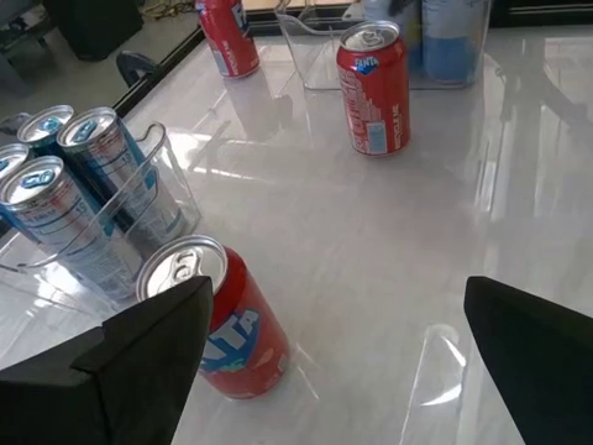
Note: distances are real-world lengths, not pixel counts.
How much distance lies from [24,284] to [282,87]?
0.412m

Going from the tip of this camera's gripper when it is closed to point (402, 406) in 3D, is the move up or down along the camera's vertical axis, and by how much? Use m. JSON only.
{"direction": "down", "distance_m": 0.109}

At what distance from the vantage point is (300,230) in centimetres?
40.0

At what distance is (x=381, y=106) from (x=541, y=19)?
1.115 feet

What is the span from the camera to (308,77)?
0.556m

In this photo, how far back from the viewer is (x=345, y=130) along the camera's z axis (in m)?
0.488

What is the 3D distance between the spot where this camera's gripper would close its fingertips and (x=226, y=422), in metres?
0.238

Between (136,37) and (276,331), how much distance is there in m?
3.798

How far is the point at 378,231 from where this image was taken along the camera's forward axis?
376 millimetres

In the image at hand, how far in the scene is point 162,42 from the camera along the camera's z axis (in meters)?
3.213

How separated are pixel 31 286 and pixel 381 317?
37.5 centimetres

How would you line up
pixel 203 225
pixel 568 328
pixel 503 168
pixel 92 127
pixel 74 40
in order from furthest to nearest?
pixel 74 40 > pixel 203 225 > pixel 503 168 > pixel 92 127 > pixel 568 328

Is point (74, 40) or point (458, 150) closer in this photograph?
point (458, 150)

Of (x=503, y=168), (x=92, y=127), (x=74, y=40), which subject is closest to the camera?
(x=92, y=127)

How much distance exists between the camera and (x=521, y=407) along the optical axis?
0.269 feet

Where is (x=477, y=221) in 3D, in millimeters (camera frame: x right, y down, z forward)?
(164, -1, 357)

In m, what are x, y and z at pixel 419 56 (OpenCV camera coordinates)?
(0.152, -0.206, 0.490)

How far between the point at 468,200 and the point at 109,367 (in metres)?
0.370

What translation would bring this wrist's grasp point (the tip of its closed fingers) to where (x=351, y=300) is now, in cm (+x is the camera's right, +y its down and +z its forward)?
(3.3, 4.6, 22.8)

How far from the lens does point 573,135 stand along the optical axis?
396 millimetres

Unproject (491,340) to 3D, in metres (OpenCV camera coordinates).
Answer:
(0.046, 0.028, 0.093)

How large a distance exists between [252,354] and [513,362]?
0.637 ft

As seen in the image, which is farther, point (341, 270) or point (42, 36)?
point (42, 36)

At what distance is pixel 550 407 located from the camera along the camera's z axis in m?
0.074

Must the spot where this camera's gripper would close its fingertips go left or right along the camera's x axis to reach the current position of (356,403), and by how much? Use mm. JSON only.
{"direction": "right", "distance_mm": 30}

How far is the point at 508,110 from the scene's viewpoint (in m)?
0.442

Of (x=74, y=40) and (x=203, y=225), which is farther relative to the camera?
(x=74, y=40)
